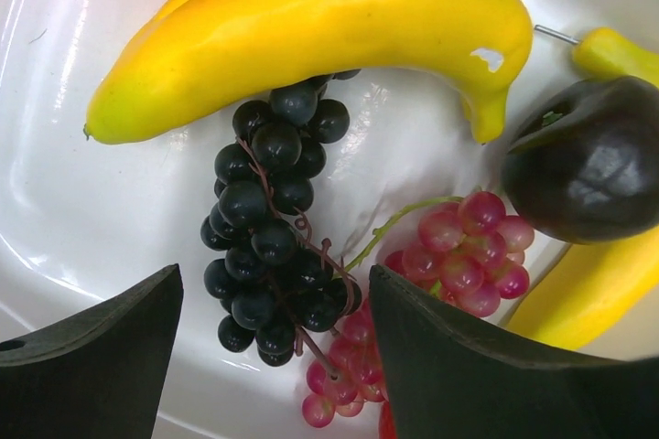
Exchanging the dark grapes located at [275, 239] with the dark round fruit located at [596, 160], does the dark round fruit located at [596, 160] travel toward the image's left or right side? left
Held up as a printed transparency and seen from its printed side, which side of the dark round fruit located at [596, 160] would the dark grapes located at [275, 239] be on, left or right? left
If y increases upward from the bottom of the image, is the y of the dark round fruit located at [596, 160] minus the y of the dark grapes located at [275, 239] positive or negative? positive
